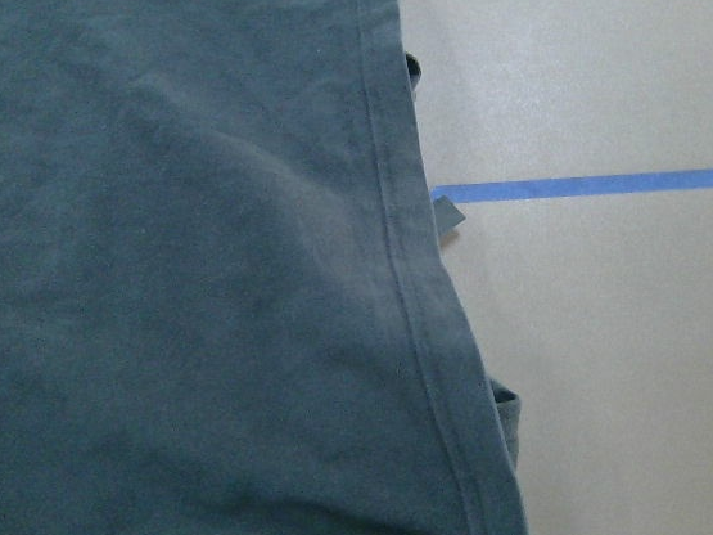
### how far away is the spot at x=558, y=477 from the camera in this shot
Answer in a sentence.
In camera coordinates, the spot at x=558, y=477 has a depth of 235 millimetres.

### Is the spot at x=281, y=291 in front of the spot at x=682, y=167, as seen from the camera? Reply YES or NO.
YES

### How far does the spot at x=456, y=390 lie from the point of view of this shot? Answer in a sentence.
The spot at x=456, y=390 lies at roughly 222 millimetres from the camera.

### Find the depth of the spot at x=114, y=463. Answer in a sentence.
As far as I can tell, the spot at x=114, y=463 is 230 millimetres from the camera.

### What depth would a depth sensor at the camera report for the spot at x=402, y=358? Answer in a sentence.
The camera sees the spot at x=402, y=358 at a depth of 228 millimetres.

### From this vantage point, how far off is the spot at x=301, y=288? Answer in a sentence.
Measured from the camera, the spot at x=301, y=288 is 242 millimetres away.

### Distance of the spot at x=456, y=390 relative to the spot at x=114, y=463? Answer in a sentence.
The real-world distance between the spot at x=114, y=463 and the spot at x=456, y=390 is approximately 133 millimetres.

